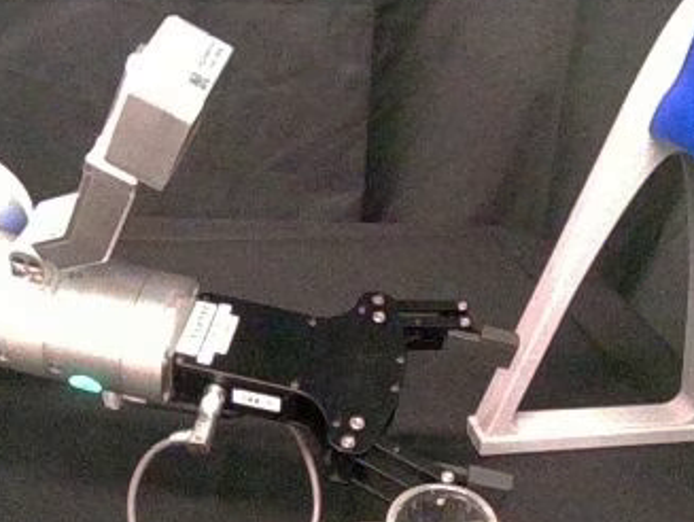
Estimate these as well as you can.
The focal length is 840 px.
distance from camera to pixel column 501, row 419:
499 mm
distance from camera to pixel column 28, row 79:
749 mm
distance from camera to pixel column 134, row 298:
354 mm
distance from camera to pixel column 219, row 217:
818 mm
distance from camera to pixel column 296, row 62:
751 mm
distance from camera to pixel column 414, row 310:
394 mm
